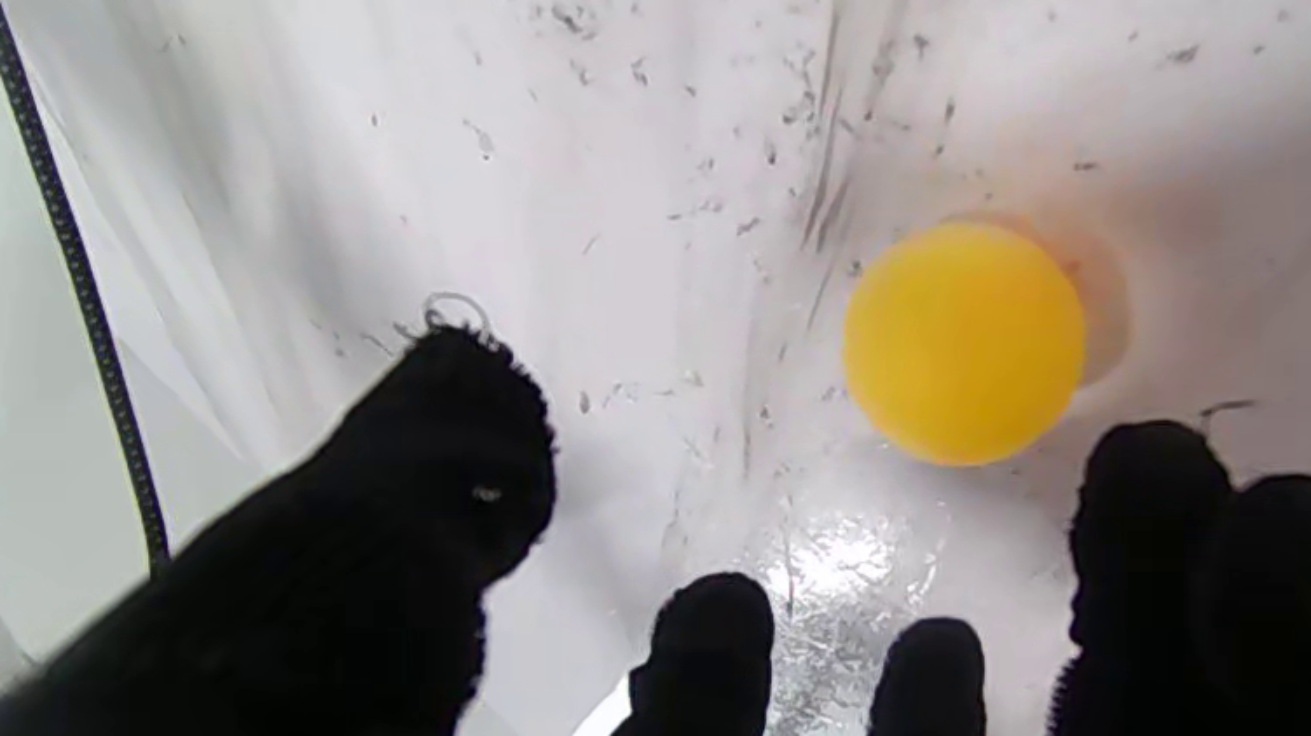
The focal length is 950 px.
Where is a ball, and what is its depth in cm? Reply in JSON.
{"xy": [967, 328], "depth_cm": 14.1}
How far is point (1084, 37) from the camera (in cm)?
13.2
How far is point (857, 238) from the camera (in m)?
0.18
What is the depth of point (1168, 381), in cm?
16.2
